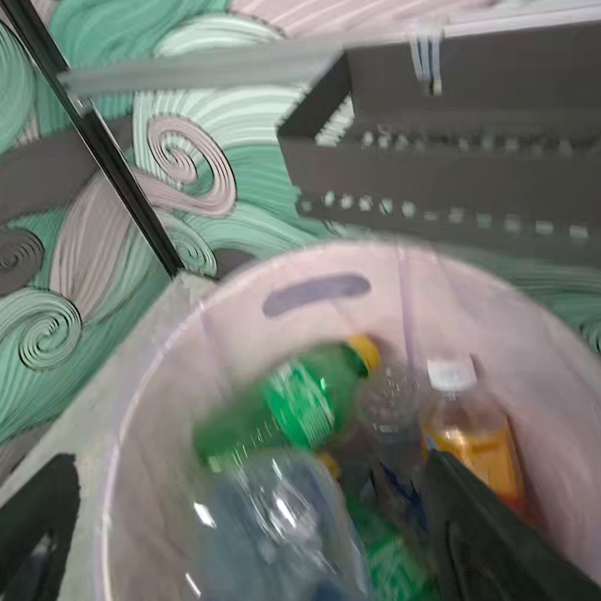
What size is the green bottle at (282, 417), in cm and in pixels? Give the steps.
Actual size ~ 16.2 cm
Opposite edges: (210, 469), (377, 350)
Size in the image = sqrt((377 - 210)**2 + (469 - 350)**2) = 205 px
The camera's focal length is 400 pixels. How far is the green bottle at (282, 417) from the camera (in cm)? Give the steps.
Distance from the camera = focal length * actual size / size in the image = 400 * 16.2 / 205 = 31.6 cm
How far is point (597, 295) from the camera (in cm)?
37.7
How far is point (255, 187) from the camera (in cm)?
56.3
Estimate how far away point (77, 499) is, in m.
0.099
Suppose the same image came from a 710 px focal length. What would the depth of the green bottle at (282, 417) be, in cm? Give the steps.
Distance from the camera = focal length * actual size / size in the image = 710 * 16.2 / 205 = 56.1 cm
